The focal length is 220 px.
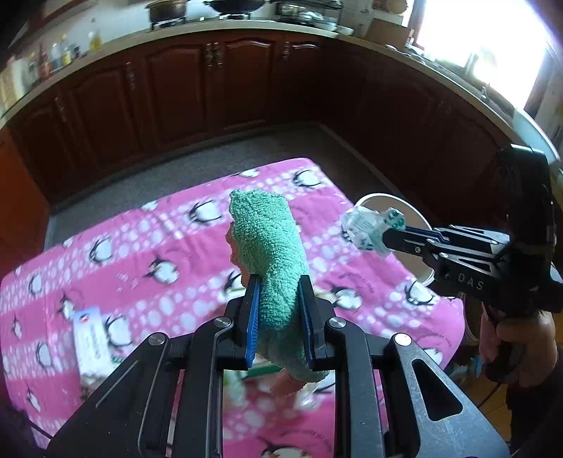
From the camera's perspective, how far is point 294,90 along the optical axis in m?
1.197

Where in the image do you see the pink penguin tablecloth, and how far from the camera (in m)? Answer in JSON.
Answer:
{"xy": [141, 254], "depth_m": 0.271}

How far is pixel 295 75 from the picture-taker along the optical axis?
3.611 ft

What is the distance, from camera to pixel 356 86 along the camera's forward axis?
1059 millimetres

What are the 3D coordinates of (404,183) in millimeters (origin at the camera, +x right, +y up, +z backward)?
(734, 274, -1095)

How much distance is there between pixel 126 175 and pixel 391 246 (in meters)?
1.362

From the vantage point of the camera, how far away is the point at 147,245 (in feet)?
0.923

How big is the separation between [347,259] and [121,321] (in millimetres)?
330

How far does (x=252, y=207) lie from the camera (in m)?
0.145

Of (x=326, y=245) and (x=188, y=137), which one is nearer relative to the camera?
(x=326, y=245)

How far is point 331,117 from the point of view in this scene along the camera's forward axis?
1375 mm

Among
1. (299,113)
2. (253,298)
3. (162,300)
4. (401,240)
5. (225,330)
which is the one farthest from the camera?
(299,113)

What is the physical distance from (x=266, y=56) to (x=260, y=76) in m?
0.127

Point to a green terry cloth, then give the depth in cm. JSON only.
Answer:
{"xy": [271, 247], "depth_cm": 12.6}

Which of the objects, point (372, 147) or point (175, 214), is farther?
point (372, 147)

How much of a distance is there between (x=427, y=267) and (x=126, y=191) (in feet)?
4.541

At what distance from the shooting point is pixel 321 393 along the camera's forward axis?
190 millimetres

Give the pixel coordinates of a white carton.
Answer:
(92,342)

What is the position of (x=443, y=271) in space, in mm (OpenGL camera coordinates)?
(107, -27, -109)

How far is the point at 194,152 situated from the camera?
3.972 feet
